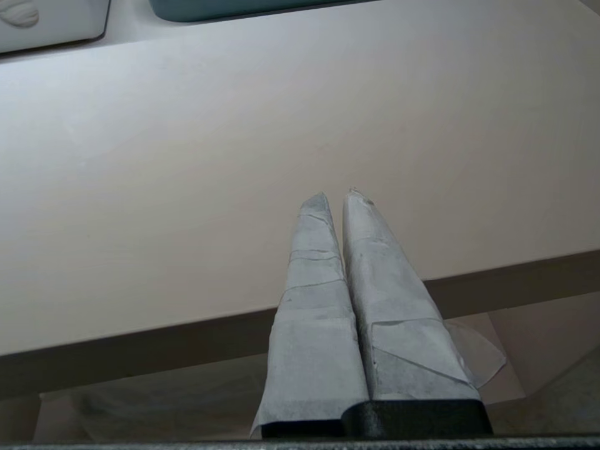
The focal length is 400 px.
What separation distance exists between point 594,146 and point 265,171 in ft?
0.734

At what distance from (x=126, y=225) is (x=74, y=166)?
0.250 feet

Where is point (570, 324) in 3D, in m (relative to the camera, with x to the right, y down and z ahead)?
(0.325, 0.120, 0.472)

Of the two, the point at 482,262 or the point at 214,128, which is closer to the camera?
the point at 482,262

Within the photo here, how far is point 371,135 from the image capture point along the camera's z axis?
286 millimetres

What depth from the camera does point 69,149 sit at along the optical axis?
296 millimetres

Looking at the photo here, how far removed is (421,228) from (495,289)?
2.16 inches

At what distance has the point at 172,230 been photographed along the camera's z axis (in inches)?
9.53

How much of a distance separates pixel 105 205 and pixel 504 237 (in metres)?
0.242

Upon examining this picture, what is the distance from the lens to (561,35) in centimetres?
36.1

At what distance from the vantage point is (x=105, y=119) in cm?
31.7

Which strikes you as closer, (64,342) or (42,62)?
(64,342)

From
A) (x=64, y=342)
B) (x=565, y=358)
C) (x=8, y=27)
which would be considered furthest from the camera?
(x=565, y=358)

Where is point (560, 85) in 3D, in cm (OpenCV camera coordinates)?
(20.7, -11.1, 31.2)

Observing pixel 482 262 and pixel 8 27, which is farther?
pixel 8 27

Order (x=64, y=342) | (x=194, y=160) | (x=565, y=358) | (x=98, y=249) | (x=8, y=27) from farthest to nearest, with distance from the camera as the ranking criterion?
(x=565, y=358) → (x=8, y=27) → (x=194, y=160) → (x=98, y=249) → (x=64, y=342)

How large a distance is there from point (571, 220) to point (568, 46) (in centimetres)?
21.2

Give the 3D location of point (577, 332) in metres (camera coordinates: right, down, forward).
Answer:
(0.327, 0.126, 0.462)

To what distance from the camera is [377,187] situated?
0.832 feet

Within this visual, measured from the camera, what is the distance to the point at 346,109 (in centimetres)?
30.7

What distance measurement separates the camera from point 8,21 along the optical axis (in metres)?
0.367

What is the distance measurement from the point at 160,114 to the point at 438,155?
0.211 meters

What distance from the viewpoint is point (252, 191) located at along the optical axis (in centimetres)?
25.9
